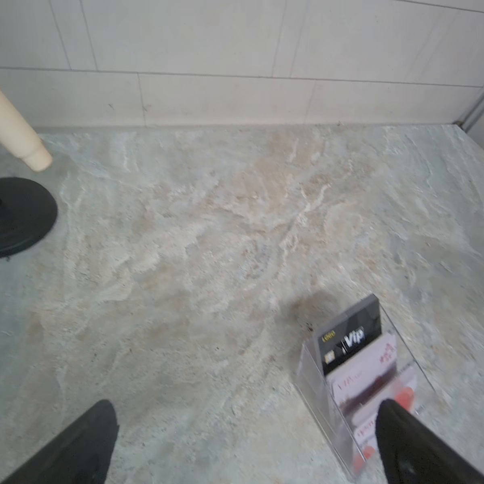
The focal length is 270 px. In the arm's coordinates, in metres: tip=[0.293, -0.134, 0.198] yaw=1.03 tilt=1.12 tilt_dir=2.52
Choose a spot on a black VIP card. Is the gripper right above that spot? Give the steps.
Black VIP card: at (354, 329)
Going straight down, the gripper lands at: (213, 446)
Offset right in the image ≈ 0.124 m
Offset up in the image ≈ 0.084 m
Image right, in the arm's axes = (cos(yaw), sin(yaw)) = (cos(1.03), sin(1.03)) = (0.515, 0.857)
Image up, in the arm's axes = (-sin(yaw), cos(yaw)) = (-0.857, 0.515)
Move = offset right × image right + offset up × image up = 0.124 × (0.515, 0.857) + 0.084 × (-0.857, 0.515) = (-0.008, 0.150) m
Target = tip + move = (0.293, -0.134) + (-0.008, 0.150) = (0.285, 0.016) m
Length of the move = √((-0.008)² + 0.150²) = 0.150 m
Lined up (within 0.02 m)? 0.150 ≥ 0.02, so no
